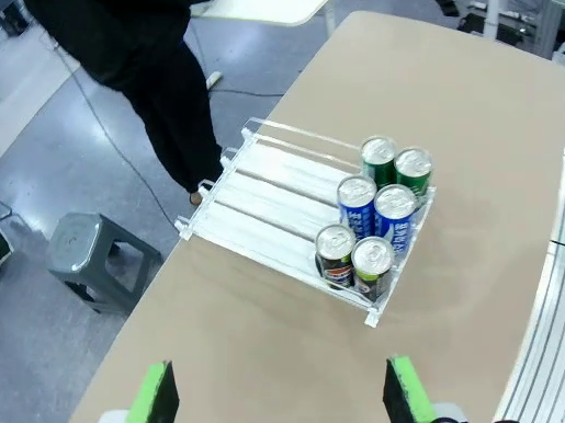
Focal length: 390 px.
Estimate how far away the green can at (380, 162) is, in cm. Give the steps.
Real size: about 4.4 cm
Opposite edges: (362, 162), (394, 162)
Size in pixels = 394 - 362 = 32 px
Distance = focal length * real size / size in pixels = 390 * 4.4 / 32 = 53.6 cm
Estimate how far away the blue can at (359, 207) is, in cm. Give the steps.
Real size: about 4.4 cm
Opposite edges: (339, 207), (373, 207)
Size in pixels = 373 - 339 = 34 px
Distance = focal length * real size / size in pixels = 390 * 4.4 / 34 = 50.5 cm
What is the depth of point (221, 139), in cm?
207.2
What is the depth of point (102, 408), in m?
0.585
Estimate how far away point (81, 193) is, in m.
2.116
